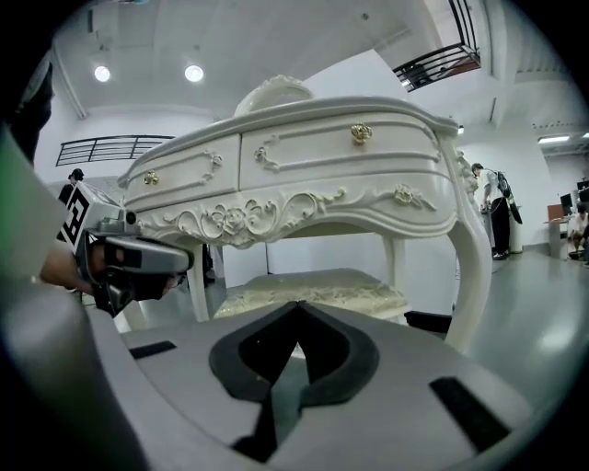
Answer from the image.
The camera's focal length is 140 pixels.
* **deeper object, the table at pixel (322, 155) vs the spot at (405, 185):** the table at pixel (322, 155)
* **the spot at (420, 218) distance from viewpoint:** 0.152 metres
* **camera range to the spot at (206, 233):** 0.206 metres
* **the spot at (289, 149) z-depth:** 0.203 metres
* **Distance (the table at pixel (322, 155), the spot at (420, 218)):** 0.165 metres
